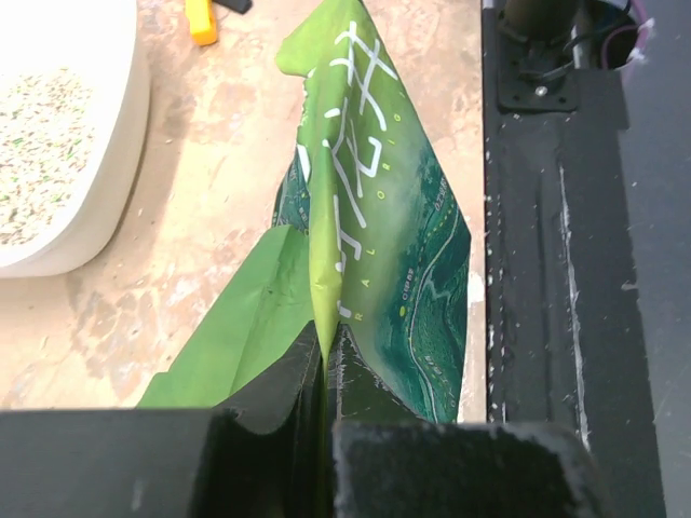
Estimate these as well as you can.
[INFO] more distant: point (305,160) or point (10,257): point (10,257)
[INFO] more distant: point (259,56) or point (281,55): point (259,56)
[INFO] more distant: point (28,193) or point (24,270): point (28,193)
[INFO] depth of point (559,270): 0.32 meters
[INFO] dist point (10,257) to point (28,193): 0.13 meters
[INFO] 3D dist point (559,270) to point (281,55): 0.25 meters
